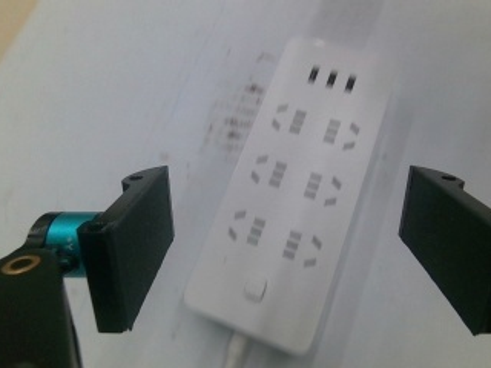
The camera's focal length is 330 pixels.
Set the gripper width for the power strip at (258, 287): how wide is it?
approximately 8.4 cm
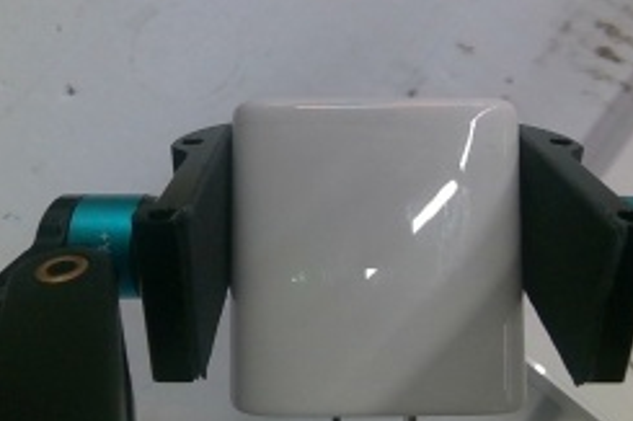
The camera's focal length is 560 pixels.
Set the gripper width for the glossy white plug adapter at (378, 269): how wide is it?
approximately 4.7 cm
